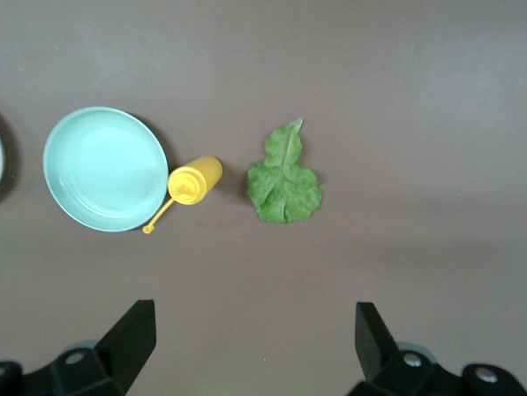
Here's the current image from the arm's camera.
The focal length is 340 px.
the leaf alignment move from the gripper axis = right by 19mm; up by 7mm
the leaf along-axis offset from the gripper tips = 387mm
